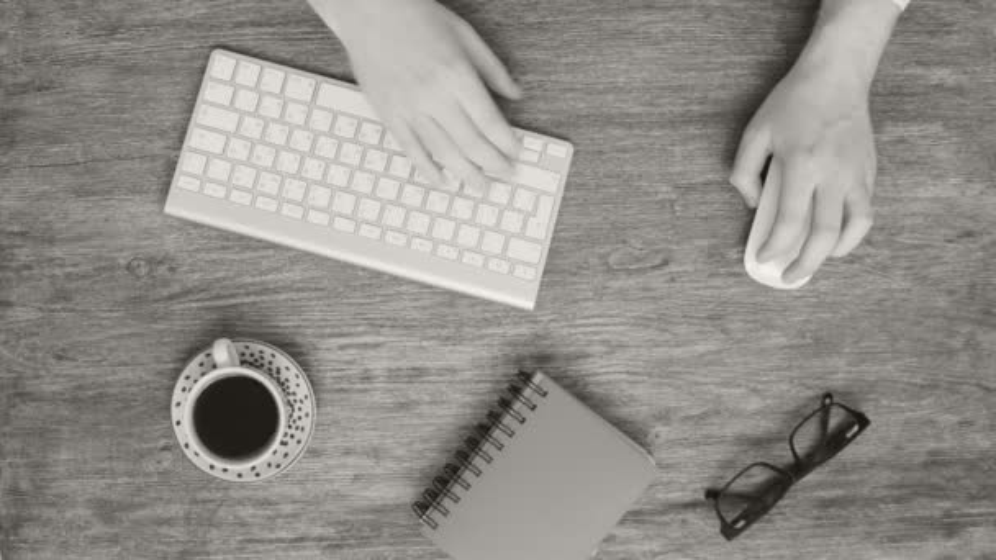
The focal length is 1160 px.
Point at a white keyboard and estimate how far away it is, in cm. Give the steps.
Location: (359, 184)
Opposite edges: (189, 128), (546, 246)
Span in pixels = sqrt((546 - 189)**2 + (246 - 128)**2) = 376 px
True span ~ 28.3 cm
Depth = focal length * true span / span in pixels = 1160 * 28.3 / 376 = 87.3 cm
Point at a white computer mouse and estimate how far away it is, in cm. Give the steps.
Location: (762, 236)
Opposite edges: (769, 169), (772, 287)
Span in pixels = sqrt((772 - 769)**2 + (287 - 169)**2) = 118 px
True span ~ 8.9 cm
Depth = focal length * true span / span in pixels = 1160 * 8.9 / 118 = 87.5 cm
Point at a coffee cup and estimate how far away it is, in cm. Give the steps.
Location: (233, 411)
Opposite edges: (228, 339), (238, 467)
Span in pixels = sqrt((238 - 228)**2 + (467 - 339)**2) = 128 px
True span ~ 9.2 cm
Depth = focal length * true span / span in pixels = 1160 * 9.2 / 128 = 83.4 cm
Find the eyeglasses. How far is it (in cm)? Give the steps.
Location: (780, 480)
Opposite edges: (719, 523), (854, 410)
Span in pixels = sqrt((854 - 719)**2 + (523 - 410)**2) = 176 px
True span ~ 13.4 cm
Depth = focal length * true span / span in pixels = 1160 * 13.4 / 176 = 88.3 cm
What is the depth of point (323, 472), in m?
0.874
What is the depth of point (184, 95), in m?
0.887
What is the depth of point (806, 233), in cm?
87.7
